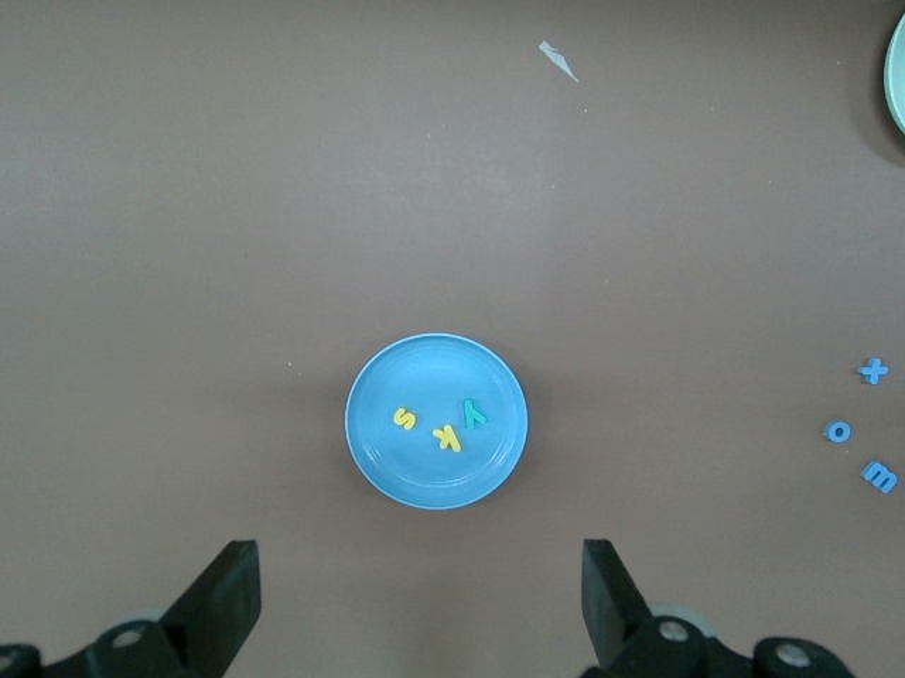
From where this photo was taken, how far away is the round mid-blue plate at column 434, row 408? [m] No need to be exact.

The camera is 0.61 m from the round mid-blue plate at column 434, row 408.

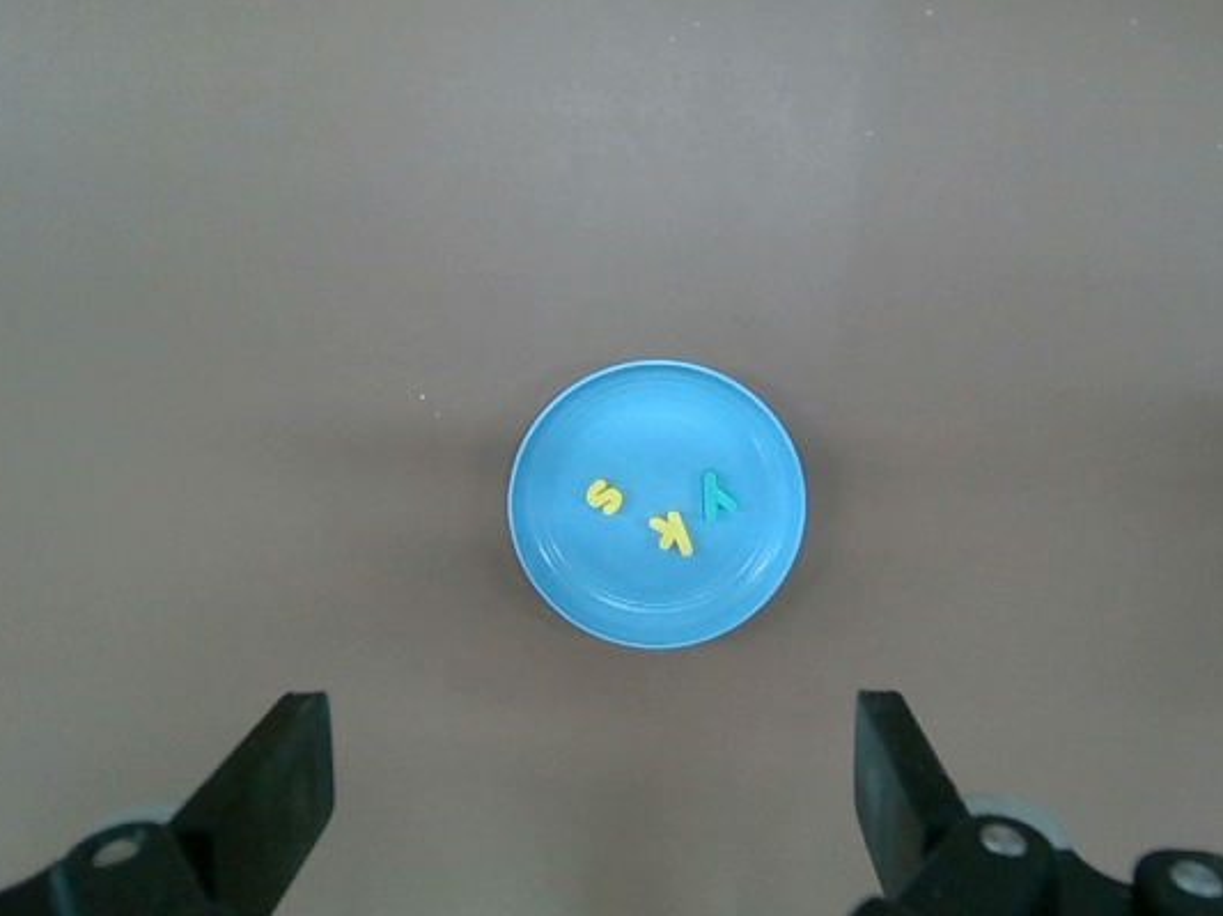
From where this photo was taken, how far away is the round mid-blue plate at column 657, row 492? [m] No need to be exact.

The camera is 0.61 m from the round mid-blue plate at column 657, row 492.

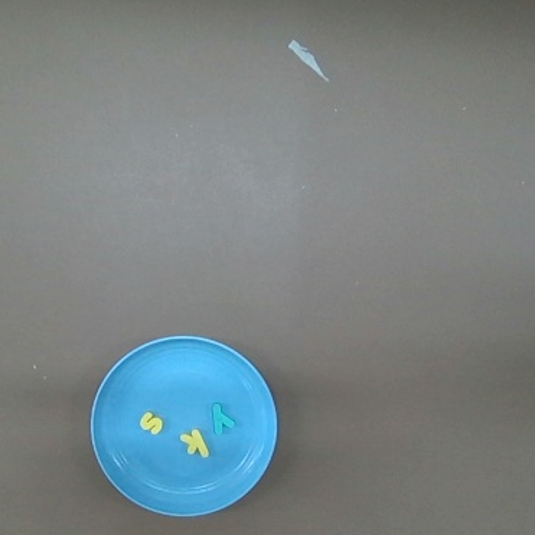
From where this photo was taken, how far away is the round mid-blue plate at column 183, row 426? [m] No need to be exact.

The camera is 0.61 m from the round mid-blue plate at column 183, row 426.

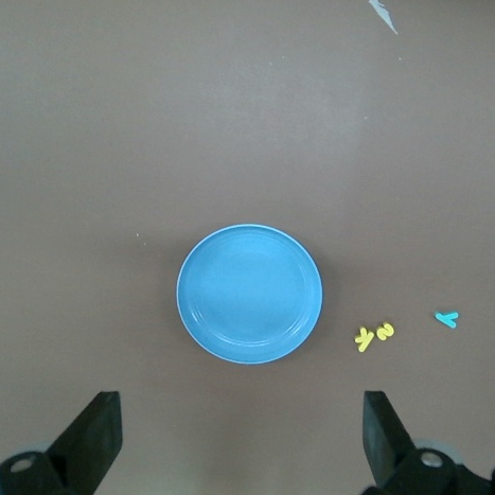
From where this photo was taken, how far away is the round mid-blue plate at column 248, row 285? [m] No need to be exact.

The camera is 0.58 m from the round mid-blue plate at column 248, row 285.

